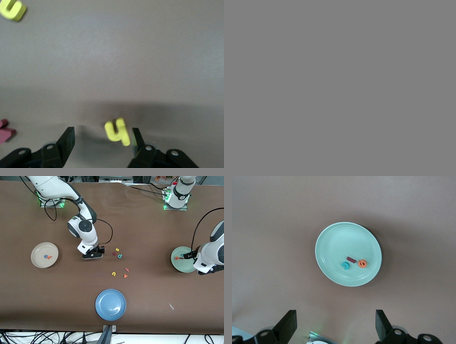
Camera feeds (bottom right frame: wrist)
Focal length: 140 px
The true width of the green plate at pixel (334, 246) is 196 millimetres.
